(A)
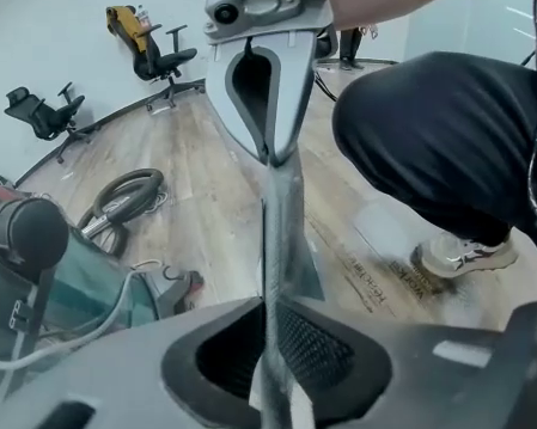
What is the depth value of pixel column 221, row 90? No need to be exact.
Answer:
5 in
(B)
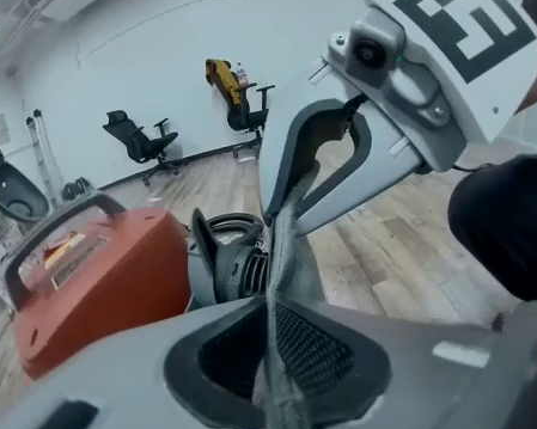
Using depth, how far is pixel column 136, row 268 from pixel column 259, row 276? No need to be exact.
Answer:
3 in
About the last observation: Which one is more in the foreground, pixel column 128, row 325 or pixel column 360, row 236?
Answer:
pixel column 128, row 325
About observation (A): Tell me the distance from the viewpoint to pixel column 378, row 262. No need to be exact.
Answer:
16 in
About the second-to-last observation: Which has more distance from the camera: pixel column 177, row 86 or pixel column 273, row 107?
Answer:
pixel column 177, row 86
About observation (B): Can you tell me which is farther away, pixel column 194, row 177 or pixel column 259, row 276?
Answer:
pixel column 194, row 177
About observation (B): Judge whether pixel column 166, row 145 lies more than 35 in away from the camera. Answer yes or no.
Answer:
yes
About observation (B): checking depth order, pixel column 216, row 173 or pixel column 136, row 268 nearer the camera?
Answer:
pixel column 136, row 268
